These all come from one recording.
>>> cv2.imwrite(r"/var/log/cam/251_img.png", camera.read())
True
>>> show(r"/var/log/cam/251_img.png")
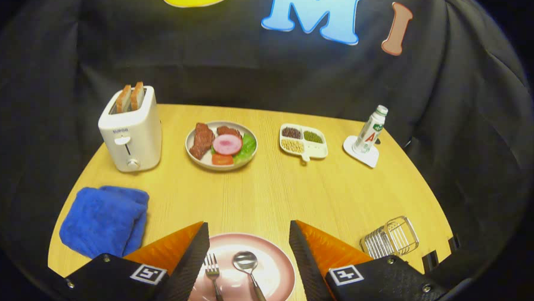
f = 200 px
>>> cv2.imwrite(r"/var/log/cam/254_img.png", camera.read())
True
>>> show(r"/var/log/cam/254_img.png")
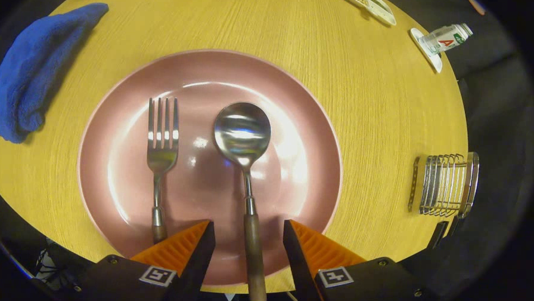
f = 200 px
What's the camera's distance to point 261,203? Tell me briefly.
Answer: Maybe 160 millimeters.
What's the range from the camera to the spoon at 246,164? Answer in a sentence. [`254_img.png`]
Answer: The depth is 151 millimeters.
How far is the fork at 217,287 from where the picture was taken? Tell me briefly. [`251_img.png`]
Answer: Close to 245 millimeters.
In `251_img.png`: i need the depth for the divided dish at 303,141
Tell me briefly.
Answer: Approximately 659 millimeters.
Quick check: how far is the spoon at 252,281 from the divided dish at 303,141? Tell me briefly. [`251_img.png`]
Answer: 511 millimeters or so.
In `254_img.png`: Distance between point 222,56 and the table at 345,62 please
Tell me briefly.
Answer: About 169 millimeters, straight-line.
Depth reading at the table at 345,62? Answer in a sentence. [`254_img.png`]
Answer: It's 218 millimeters away.
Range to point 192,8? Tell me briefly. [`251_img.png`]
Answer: Roughly 441 millimeters.
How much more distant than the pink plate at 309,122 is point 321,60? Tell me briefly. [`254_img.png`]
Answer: By about 44 millimeters.
